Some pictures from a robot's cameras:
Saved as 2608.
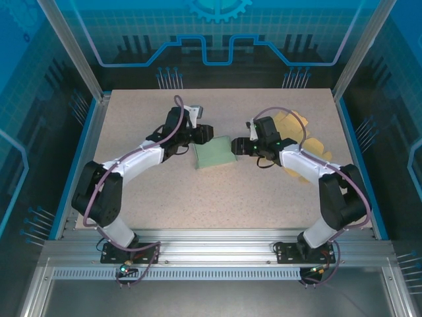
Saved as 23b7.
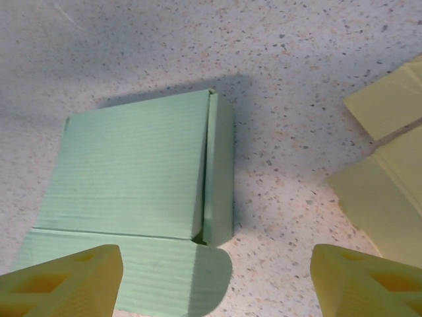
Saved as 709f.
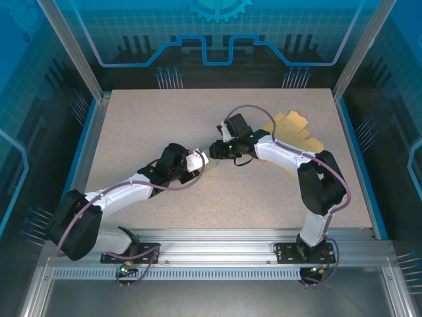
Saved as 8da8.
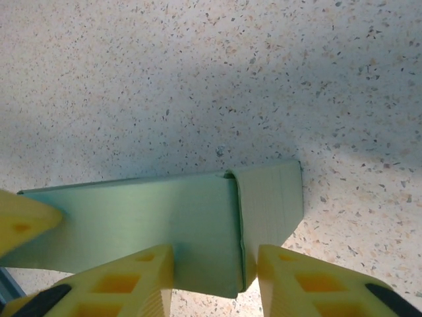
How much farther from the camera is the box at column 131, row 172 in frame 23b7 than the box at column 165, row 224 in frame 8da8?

86 mm

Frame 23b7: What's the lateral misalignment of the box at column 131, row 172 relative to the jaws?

59 mm left

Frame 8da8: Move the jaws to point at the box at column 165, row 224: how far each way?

19 mm left, 8 mm up

